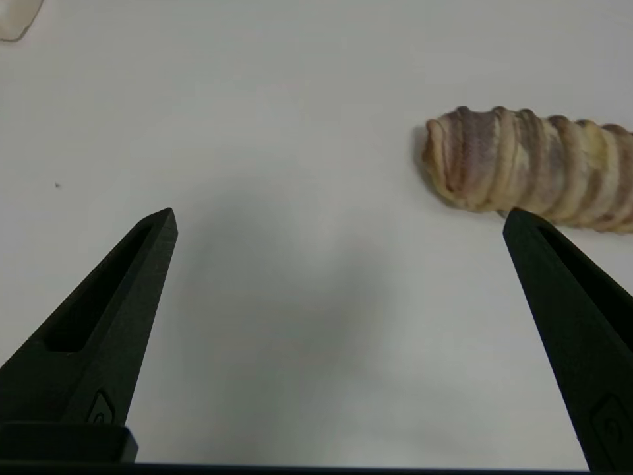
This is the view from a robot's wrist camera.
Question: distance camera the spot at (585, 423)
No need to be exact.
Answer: 8cm

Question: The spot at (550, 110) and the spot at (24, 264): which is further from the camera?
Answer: The spot at (550, 110)

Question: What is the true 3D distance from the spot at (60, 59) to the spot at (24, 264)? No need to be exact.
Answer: 16cm

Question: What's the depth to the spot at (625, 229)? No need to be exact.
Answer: 26cm

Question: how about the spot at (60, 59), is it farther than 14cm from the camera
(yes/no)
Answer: Yes

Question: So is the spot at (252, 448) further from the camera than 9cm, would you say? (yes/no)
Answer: Yes

